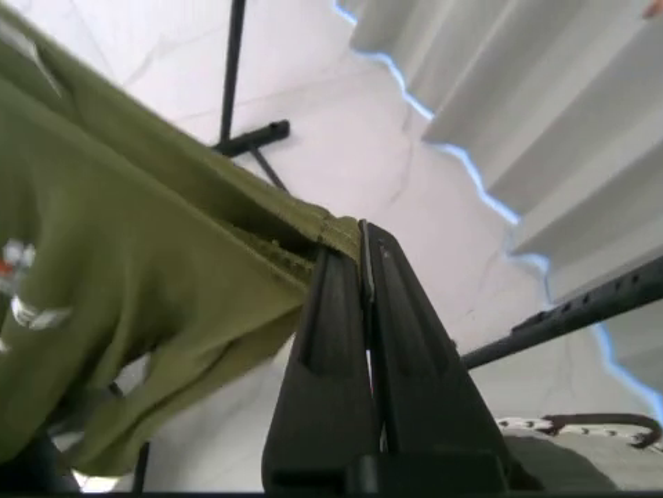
1. Estimate how far from the lens the point at (463, 71) is.
4.2 feet
2. How much is the distance from the point at (550, 181) to the point at (485, 206)?
0.7 feet
3. The point at (549, 331) vs the point at (485, 206): is the first one nearer the camera? Reply YES or NO.
YES
